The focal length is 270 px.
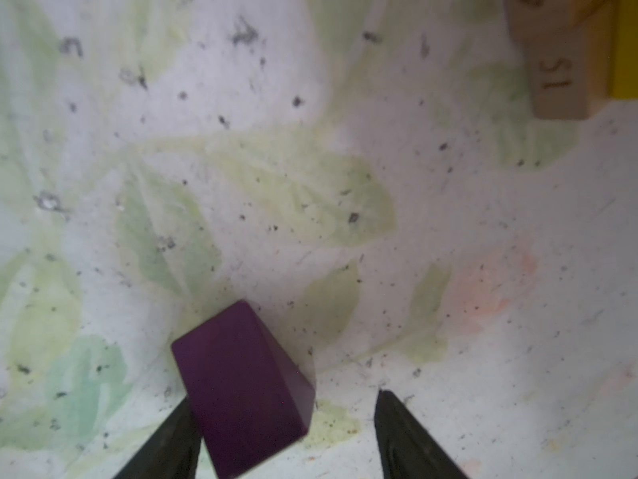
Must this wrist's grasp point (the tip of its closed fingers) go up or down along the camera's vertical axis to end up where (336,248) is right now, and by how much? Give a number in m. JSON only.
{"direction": "up", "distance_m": 0.052}

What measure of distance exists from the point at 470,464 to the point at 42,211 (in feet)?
0.870

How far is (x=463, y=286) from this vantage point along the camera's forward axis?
0.116 metres

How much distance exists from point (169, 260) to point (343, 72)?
2.58 inches

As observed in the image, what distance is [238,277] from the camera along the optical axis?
3.19 inches

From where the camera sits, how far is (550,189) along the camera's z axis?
0.363 feet

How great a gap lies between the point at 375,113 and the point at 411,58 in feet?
0.048

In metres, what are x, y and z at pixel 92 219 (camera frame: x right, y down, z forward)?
(-0.057, -0.005, 0.062)

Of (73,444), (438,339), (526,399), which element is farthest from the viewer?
(526,399)

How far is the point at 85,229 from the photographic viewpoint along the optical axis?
0.062 meters

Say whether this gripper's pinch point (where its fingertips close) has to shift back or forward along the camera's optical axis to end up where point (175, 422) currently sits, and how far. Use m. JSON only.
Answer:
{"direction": "back", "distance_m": 0.021}

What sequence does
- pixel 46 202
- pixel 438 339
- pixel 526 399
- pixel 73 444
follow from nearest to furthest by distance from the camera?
pixel 46 202 → pixel 73 444 → pixel 438 339 → pixel 526 399

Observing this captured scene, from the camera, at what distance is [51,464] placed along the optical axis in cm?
8.3

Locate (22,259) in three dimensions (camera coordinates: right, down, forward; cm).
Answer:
(-7.4, 0.4, 5.9)

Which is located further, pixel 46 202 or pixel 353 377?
pixel 353 377

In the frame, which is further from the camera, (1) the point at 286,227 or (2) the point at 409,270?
(2) the point at 409,270

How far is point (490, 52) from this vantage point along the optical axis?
8.2 cm

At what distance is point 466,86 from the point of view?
0.274 feet

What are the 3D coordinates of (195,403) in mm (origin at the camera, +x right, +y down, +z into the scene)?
(-36, 45, 73)

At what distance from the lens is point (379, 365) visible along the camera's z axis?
0.390 ft

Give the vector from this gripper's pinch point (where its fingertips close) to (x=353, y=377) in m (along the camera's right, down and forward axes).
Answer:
(0.026, 0.001, 0.026)

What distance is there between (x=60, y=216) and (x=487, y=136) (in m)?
0.122

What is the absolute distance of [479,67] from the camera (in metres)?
0.083

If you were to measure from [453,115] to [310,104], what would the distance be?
4.4 centimetres

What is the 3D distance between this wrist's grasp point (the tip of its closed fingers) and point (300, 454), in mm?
55

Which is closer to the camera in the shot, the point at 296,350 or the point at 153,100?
the point at 153,100
